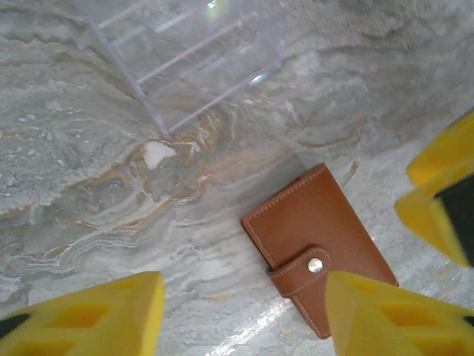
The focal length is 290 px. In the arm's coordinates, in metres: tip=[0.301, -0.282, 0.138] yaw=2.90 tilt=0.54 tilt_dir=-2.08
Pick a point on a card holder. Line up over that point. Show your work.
Card holder: pixel (306, 231)
Where the gripper would land: (219, 238)
Offset right in the picture ≈ 0.059 m
Offset up in the picture ≈ 0.006 m
Picture right, in the arm's axes = (cos(yaw), sin(yaw)) = (cos(2.90), sin(2.90)) = (-0.971, 0.239)
Picture up, in the arm's axes = (-sin(yaw), cos(yaw)) = (-0.239, -0.971)
Move = offset right × picture right + offset up × picture up = 0.059 × (-0.971, 0.239) + 0.006 × (-0.239, -0.971) = (-0.059, 0.008) m
Goal = tip + move = (0.301, -0.282) + (-0.059, 0.008) = (0.242, -0.274) m
Distance to move = √((-0.059)² + 0.008²) = 0.060 m
Lined up before the move (within 0.02 m)? 0.060 ≥ 0.02, so no
